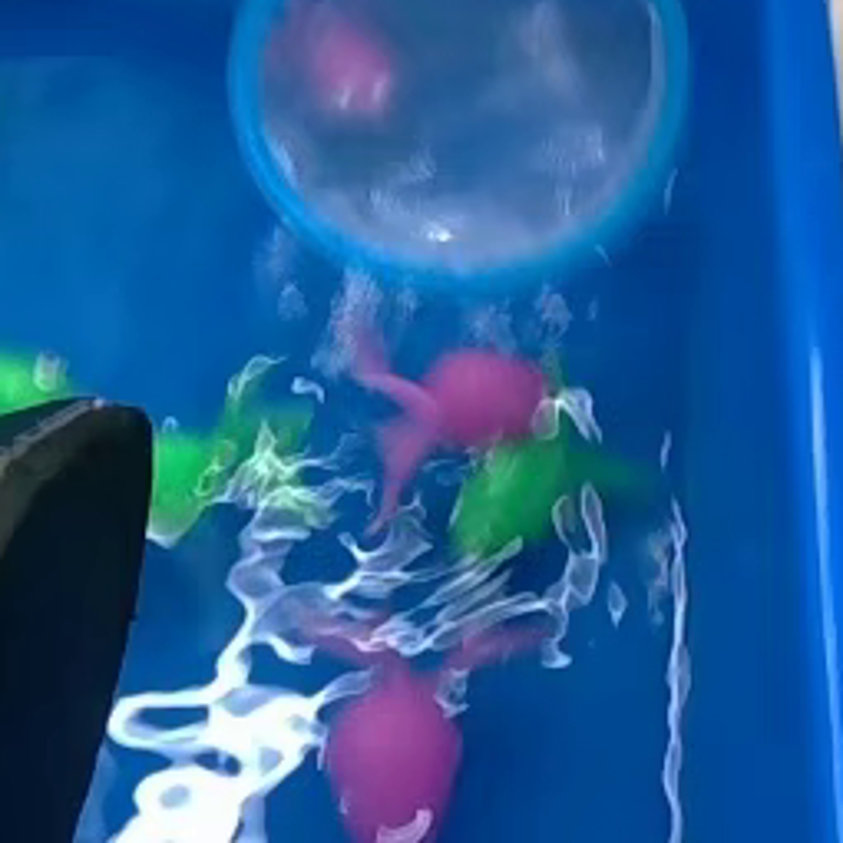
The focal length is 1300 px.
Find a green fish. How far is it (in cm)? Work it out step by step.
Pixel: (517, 487)
Opposite edges: (453, 514), (620, 461)
Apparent span = √((620 - 453)² + (514 - 461)²) = 175 px
Actual span ≈ 2.9 cm
Distance from the camera = focal length × actual span / apparent span = 1300 × 2.9 / 175 = 21.5 cm
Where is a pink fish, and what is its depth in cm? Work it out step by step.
Pixel: (481, 398)
Opposite edges: (381, 426), (542, 406)
Apparent span = √((542 - 381)² + (426 - 406)²) = 162 px
Actual span ≈ 2.6 cm
Distance from the camera = focal length × actual span / apparent span = 1300 × 2.6 / 162 = 20.9 cm
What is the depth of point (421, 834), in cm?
17.1
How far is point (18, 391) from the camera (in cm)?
20.3
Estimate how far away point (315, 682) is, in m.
0.19
